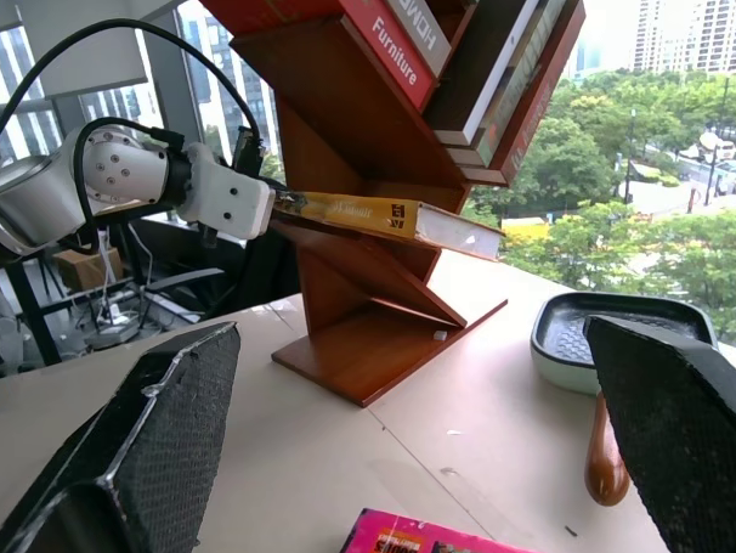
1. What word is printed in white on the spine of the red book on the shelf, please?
"Furniture"
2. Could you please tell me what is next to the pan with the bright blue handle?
The pan's handle is brown, not bright blue.
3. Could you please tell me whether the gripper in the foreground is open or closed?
It is open.
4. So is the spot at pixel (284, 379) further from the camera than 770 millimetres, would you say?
No.
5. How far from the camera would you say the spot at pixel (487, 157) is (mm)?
About 463 millimetres.
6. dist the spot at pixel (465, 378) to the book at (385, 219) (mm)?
About 221 millimetres.
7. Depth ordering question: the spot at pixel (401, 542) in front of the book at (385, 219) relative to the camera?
Yes.
